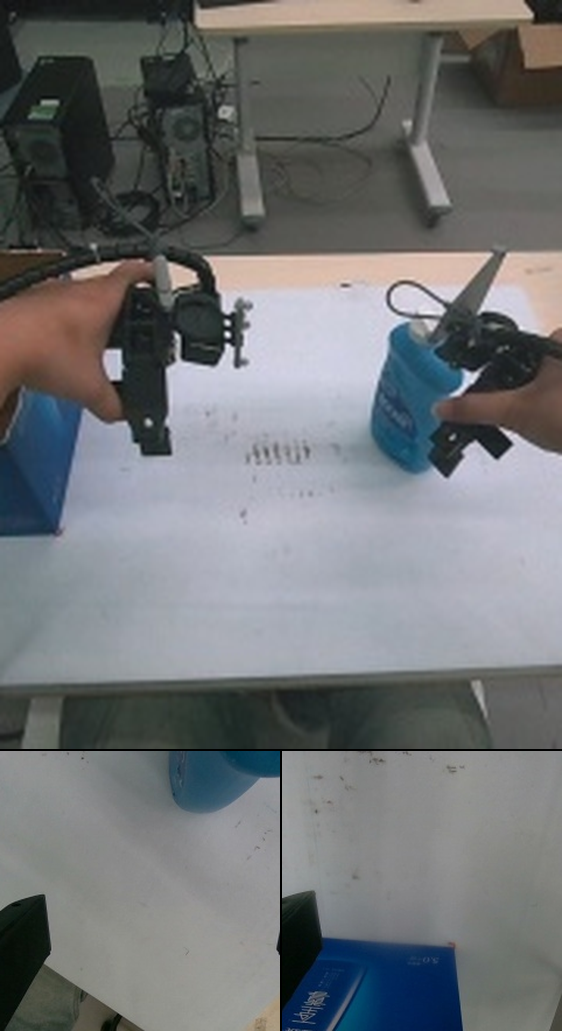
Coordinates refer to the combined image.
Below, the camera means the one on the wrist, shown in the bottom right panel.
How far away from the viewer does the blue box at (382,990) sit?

It's roughly 9.0 inches from the lens.

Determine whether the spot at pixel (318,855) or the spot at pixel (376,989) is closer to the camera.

The nearer one is the spot at pixel (376,989).

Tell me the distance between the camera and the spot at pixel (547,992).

It's 12.7 inches away.

